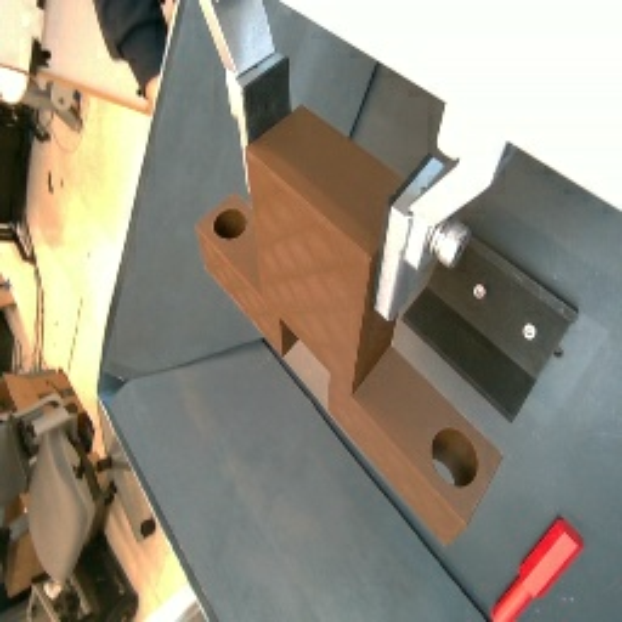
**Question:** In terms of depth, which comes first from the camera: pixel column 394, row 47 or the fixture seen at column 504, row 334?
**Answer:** Pixel column 394, row 47.

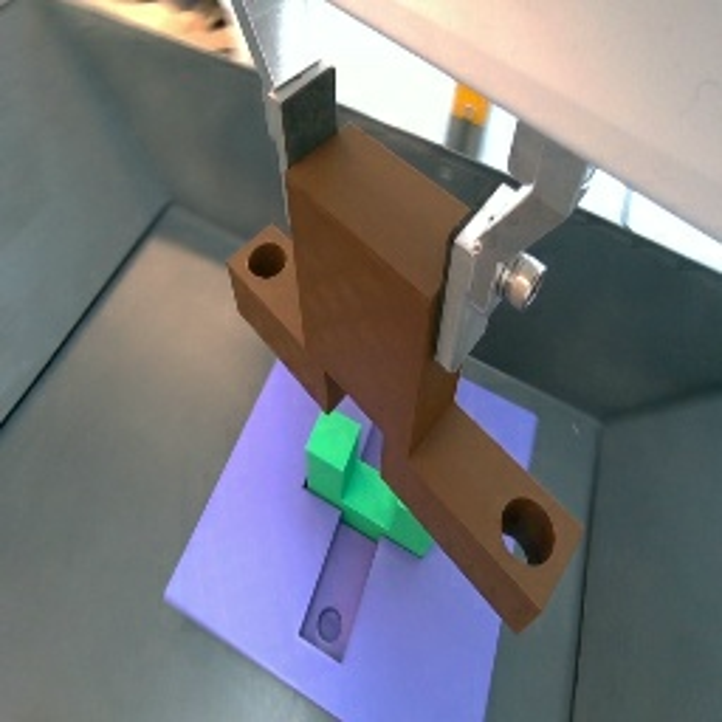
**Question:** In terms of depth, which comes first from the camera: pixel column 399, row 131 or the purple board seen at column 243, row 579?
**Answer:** The purple board seen at column 243, row 579.

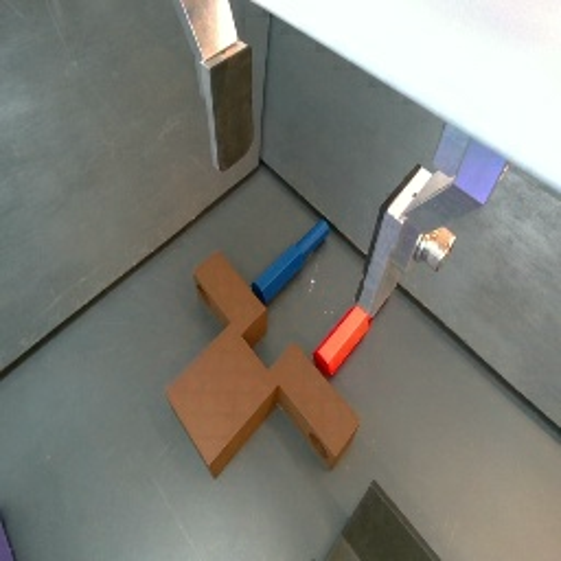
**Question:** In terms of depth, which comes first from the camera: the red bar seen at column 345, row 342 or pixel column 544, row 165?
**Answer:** Pixel column 544, row 165.

